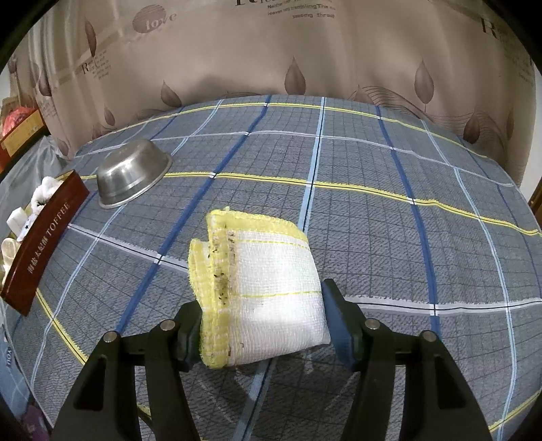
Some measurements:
Where along the depth axis is the surface at (419, 208), counting from the camera? Roughly is fine.
=> 16 cm.
What's the 3D distance the surface at (235, 114) to the surface at (194, 322)? Roughly is fine.
=> 35 cm.
Depth estimate for the surface at (235, 114), please. Roughly is fine.
=> 33 cm.
Estimate the camera's range to the surface at (214, 254). Roughly is fine.
=> 9 cm.
